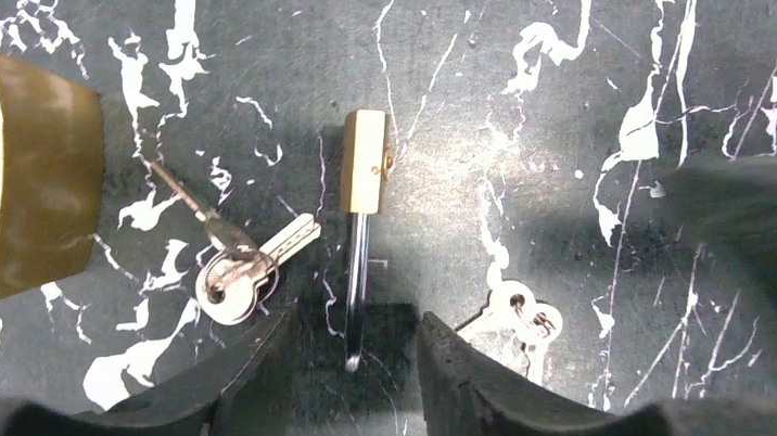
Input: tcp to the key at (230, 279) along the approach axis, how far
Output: Close to 0.8 centimeters.
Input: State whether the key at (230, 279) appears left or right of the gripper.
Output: Looks like left.
